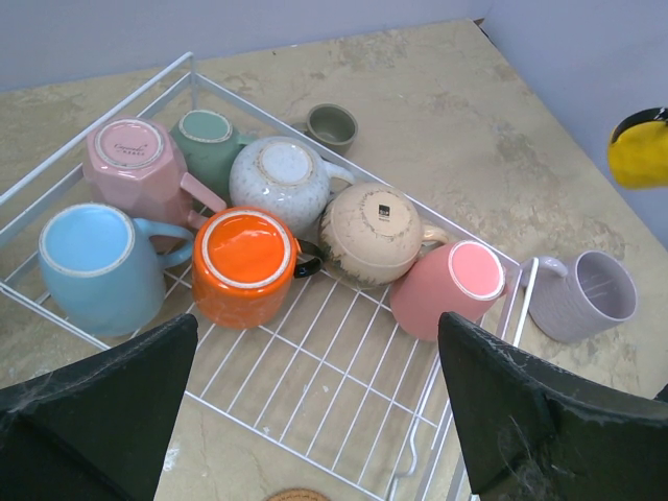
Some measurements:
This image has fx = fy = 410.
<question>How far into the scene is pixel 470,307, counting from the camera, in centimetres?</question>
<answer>35.3 centimetres</answer>
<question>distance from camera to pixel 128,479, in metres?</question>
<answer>0.100 metres</answer>
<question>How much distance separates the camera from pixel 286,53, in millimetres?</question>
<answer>622 millimetres</answer>
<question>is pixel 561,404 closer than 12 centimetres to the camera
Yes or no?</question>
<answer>Yes</answer>
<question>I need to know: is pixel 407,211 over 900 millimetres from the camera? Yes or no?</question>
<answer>No</answer>
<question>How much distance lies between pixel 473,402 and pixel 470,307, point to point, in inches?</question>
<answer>10.0 inches</answer>
